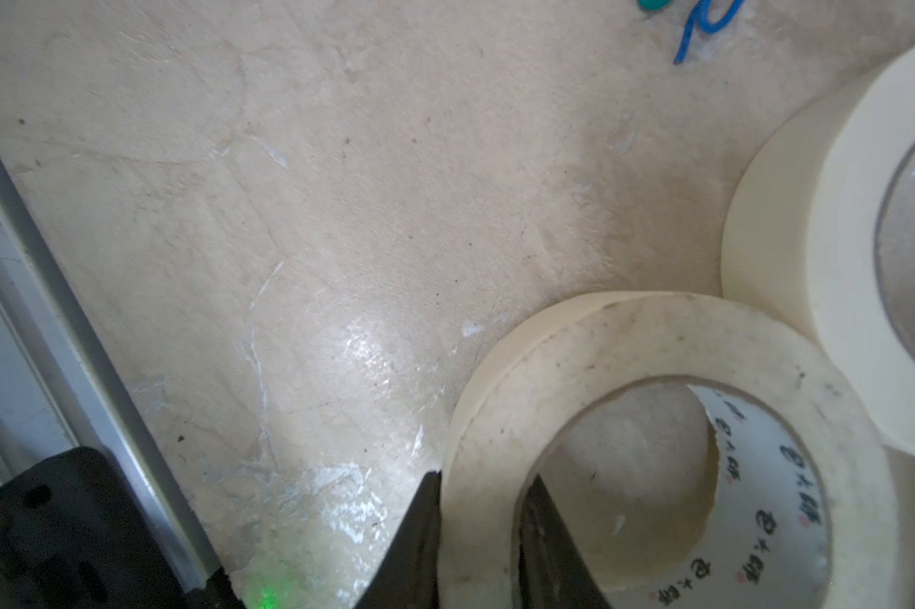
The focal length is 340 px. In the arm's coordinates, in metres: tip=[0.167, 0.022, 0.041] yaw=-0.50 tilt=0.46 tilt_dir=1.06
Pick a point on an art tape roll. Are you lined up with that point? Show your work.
Art tape roll: at (798, 542)
Spot straight below the gripper: (484, 492)
Gap right in the image ≈ 0.084 m
Gap up in the image ≈ -0.011 m
Image right, in the arm's axes = (cos(yaw), sin(yaw)) = (cos(-0.50), sin(-0.50)) = (0.878, -0.479)
Image up, in the arm's axes = (-sin(yaw), cos(yaw)) = (0.479, 0.878)
Move = gap right × image right + gap up × image up = 0.084 × (0.878, -0.479) + (-0.011) × (0.479, 0.878) = (0.068, -0.050) m
Target = tip + move = (0.167, 0.022) + (0.068, -0.050) = (0.235, -0.028) m
Distance to move = √(0.068² + (-0.050)²) = 0.084 m
Lined up (within 0.02 m)? 0.084 ≥ 0.02, so no
